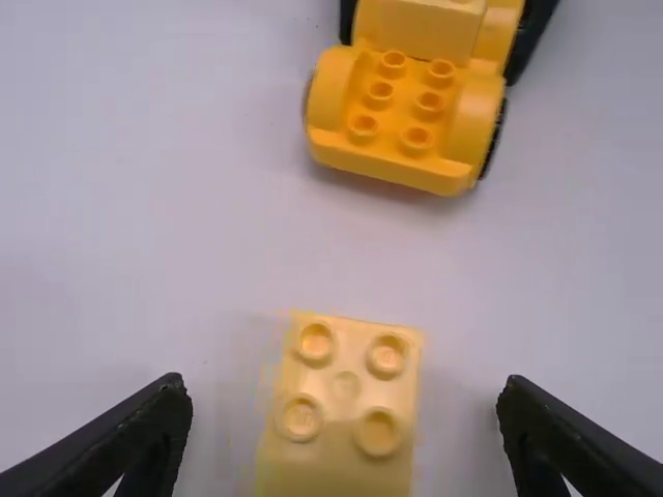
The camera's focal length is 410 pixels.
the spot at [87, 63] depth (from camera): 171 mm.
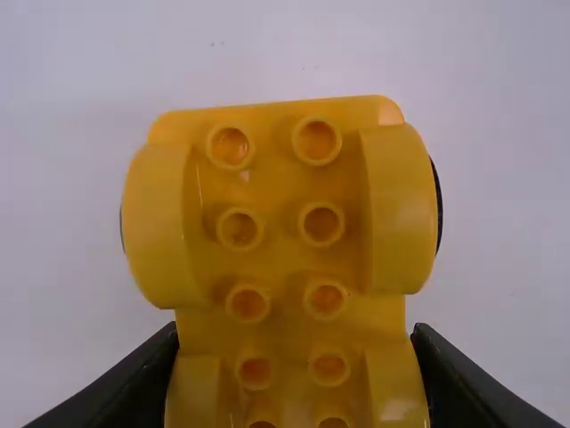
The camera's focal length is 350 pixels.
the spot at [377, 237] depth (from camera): 65 mm.
